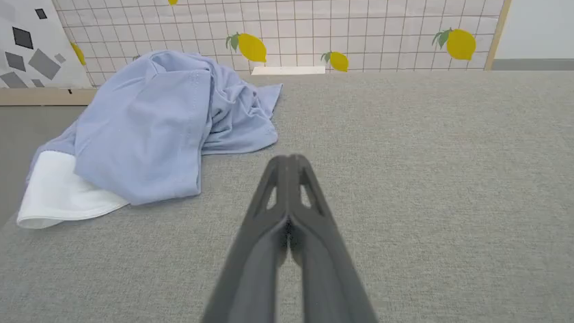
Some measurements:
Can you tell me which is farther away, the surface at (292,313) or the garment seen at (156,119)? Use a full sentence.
Seen from the camera, of the surface at (292,313) and the garment seen at (156,119) the further one is the garment seen at (156,119).
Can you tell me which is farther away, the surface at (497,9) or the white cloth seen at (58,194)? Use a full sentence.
Seen from the camera, of the surface at (497,9) and the white cloth seen at (58,194) the further one is the surface at (497,9).
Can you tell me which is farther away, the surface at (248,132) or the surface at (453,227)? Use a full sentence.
Seen from the camera, of the surface at (248,132) and the surface at (453,227) the further one is the surface at (248,132).
